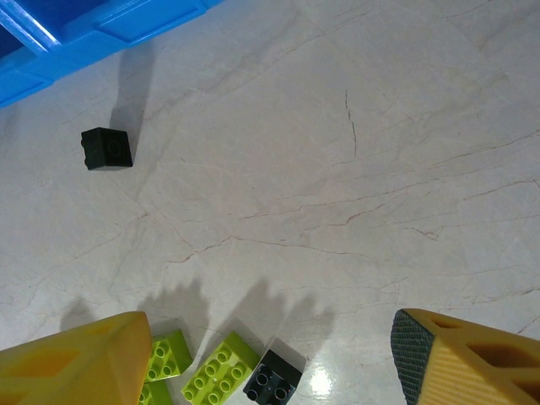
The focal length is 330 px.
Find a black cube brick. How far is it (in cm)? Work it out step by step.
Pixel: (106, 149)
Endpoints: (84, 149), (129, 146)
Apparent size = √((129 - 84)² + (149 - 146)²) = 45 px
Actual size ≈ 3.6 cm
Distance = focal length × actual size / apparent size = 330 × 3.6 / 45 = 26.4 cm
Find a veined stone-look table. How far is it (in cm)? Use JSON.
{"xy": [337, 169], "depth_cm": 23.3}
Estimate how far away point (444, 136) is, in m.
0.210
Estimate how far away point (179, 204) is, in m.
0.278
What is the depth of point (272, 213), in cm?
25.2
